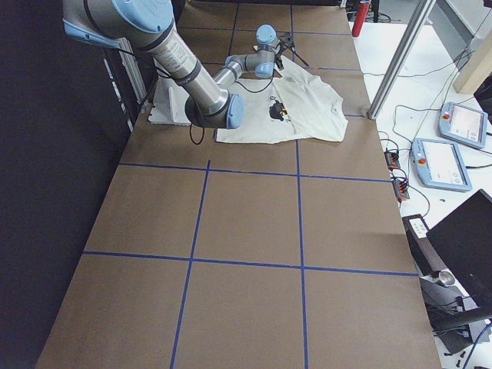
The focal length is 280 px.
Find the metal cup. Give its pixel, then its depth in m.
(446, 277), 1.064 m
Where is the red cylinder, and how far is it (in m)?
(362, 12), 1.961 m
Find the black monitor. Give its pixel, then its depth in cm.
(463, 241), 87.3 cm
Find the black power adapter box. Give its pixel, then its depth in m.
(427, 260), 1.071 m
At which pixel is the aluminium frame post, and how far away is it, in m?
(413, 24), 1.061 m
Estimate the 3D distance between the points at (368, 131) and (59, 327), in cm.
147.3
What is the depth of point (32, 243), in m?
0.840
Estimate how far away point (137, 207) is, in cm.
114.7
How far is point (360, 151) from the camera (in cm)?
132.3
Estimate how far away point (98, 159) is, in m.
1.171
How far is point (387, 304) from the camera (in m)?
0.939
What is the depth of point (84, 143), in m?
1.067
